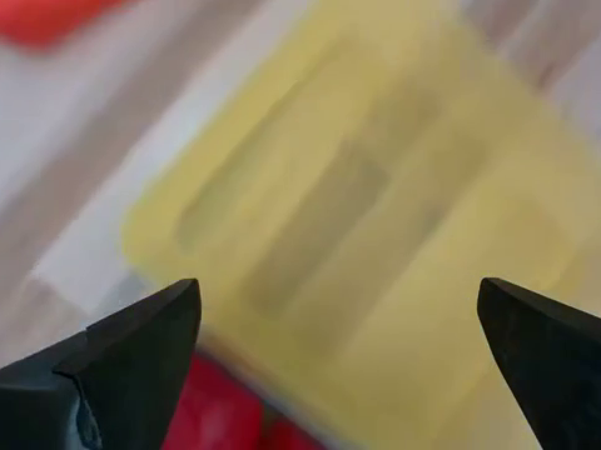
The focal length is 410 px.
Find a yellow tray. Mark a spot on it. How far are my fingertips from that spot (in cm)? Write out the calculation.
Where the fingertips would meet: at (341, 300), depth ≈ 11.0 cm
Yellow tray: at (401, 188), depth ≈ 25.7 cm
Forward = object depth - fingertip depth = 25.7 - 11.0 = 14.7 cm
Right of the fingertips ≈ 5.2 cm
Down from the fingertips ≈ -4.5 cm
Straight-line distance = sqrt(forward^2 + right^2 + down^2) = sqrt(14.7^2 + 5.2^2 + (-4.5)^2) = 16.2 cm
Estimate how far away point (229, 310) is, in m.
0.247
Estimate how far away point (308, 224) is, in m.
0.251
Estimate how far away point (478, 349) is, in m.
0.266
